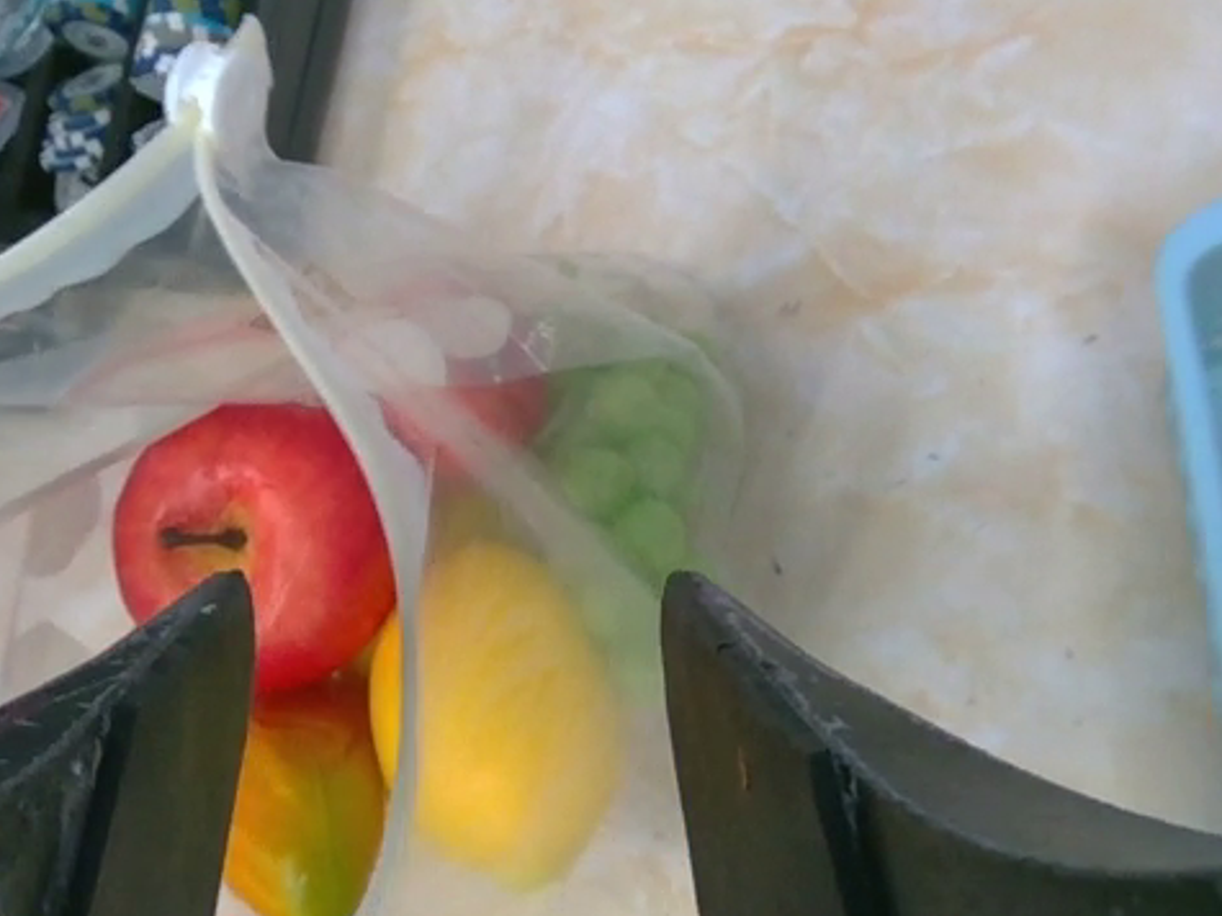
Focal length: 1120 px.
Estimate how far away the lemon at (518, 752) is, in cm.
27.4
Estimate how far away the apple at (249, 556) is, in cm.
27.3
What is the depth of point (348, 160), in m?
0.451
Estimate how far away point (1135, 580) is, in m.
0.302
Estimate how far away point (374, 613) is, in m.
0.280
